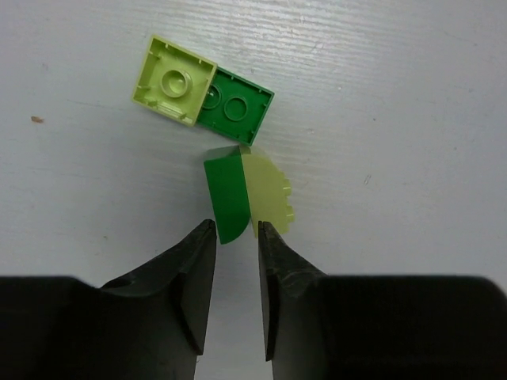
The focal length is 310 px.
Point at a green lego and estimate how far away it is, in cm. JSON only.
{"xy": [175, 78], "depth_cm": 14.8}
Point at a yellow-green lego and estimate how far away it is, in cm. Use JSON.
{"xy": [268, 186], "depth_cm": 16.2}
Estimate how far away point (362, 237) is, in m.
0.210
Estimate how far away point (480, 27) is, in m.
0.172
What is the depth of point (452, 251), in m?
0.216
